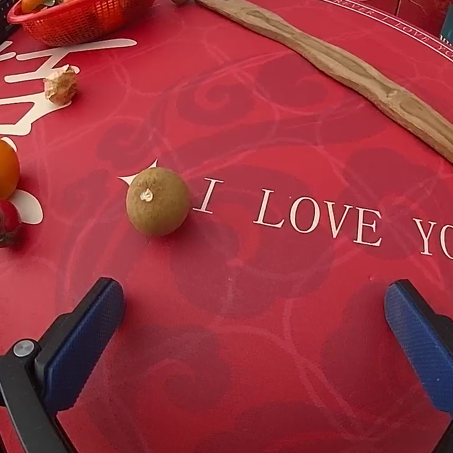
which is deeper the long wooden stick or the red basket The red basket.
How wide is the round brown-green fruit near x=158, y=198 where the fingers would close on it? 2.5 centimetres.
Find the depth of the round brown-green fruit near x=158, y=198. 11.1 centimetres.
